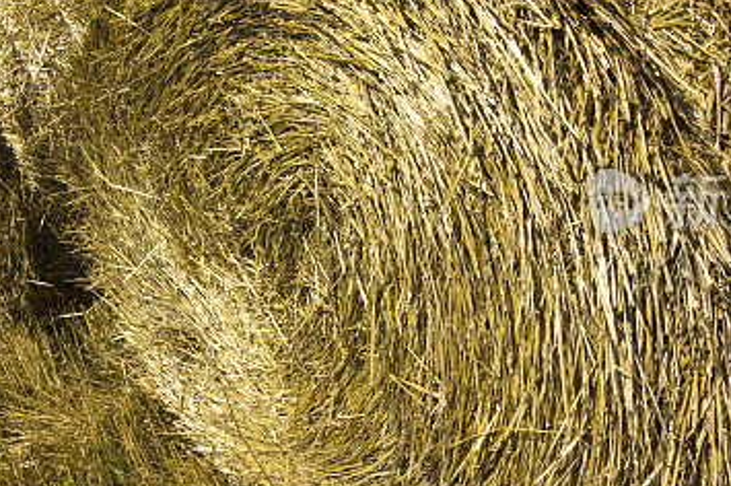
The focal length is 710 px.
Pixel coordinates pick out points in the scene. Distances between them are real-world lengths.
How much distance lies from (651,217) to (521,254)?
327 millimetres

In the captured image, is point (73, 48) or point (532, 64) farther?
point (73, 48)

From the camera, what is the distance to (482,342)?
2229 millimetres

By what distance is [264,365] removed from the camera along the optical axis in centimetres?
298

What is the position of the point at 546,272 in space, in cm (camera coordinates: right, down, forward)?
(47, 7, 208)

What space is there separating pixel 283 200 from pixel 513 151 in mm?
1026

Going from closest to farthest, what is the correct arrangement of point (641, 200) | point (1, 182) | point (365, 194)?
point (641, 200)
point (365, 194)
point (1, 182)

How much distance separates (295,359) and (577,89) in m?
1.48

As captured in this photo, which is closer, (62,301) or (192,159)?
(192,159)

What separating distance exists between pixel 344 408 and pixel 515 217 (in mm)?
1007

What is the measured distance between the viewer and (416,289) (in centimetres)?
236

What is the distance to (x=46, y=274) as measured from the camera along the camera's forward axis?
4100mm

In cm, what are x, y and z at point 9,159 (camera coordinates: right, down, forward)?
(-212, -50, 387)

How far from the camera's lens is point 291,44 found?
2620mm

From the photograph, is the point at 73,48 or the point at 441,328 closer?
the point at 441,328

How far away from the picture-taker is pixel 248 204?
2.88m

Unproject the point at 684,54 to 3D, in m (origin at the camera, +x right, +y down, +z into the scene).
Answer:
(0.83, -0.51, 2.09)

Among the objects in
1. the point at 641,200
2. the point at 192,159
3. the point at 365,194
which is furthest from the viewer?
the point at 192,159

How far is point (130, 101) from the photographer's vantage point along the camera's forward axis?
3.13 meters

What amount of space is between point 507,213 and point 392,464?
3.21ft

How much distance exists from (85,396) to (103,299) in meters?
0.63

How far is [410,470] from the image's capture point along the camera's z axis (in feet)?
7.99

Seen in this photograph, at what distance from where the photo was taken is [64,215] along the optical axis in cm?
404
